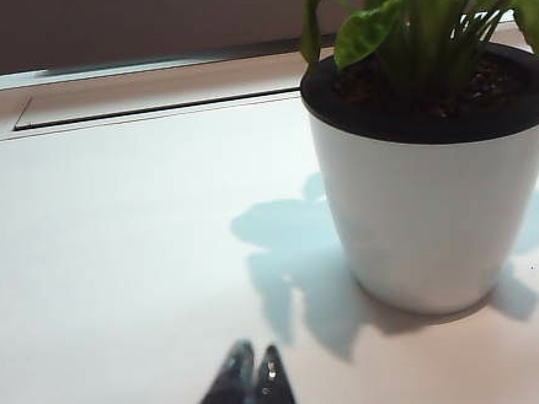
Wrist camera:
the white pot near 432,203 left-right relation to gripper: Right
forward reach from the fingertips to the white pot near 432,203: 14.8 cm
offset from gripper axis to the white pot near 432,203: 6.3 cm to the right, 7.0 cm down
